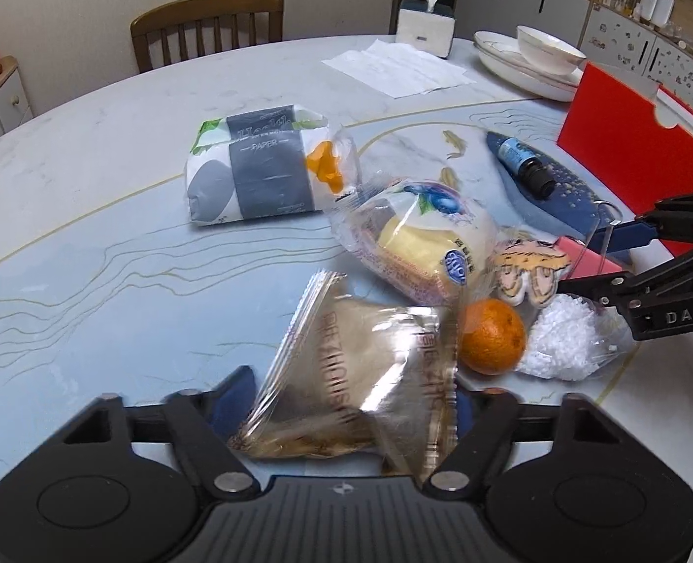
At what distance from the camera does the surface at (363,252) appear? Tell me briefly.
The surface at (363,252) has a depth from the camera of 7.2 in.

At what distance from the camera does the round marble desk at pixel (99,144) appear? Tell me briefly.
The round marble desk at pixel (99,144) has a depth from the camera of 11.3 in.

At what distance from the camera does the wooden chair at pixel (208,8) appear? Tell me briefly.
The wooden chair at pixel (208,8) has a depth from the camera of 31.0 in.

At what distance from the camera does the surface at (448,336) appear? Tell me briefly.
The surface at (448,336) has a depth from the camera of 5.0 in.

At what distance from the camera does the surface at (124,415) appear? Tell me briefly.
The surface at (124,415) has a depth from the camera of 3.0 in.

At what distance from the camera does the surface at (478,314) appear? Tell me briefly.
The surface at (478,314) has a depth from the camera of 6.3 in.

